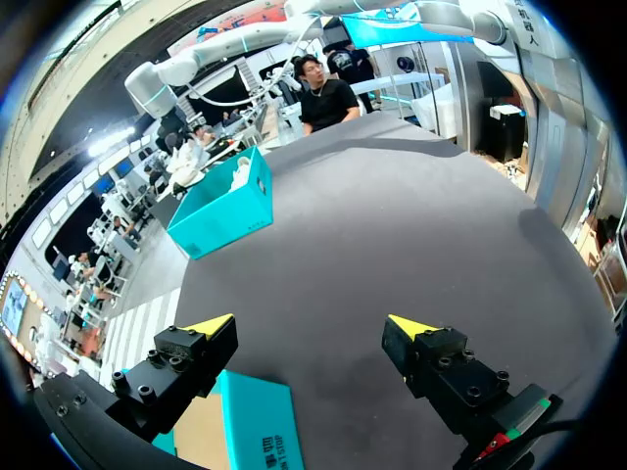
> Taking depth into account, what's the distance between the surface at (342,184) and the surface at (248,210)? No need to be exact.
27 cm.
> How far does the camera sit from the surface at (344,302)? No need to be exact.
33 cm.
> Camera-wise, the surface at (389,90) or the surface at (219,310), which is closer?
The surface at (219,310).
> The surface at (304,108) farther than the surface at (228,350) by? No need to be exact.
139 cm.
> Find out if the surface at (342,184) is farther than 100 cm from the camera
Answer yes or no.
No.
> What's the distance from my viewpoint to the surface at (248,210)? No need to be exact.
52 cm.
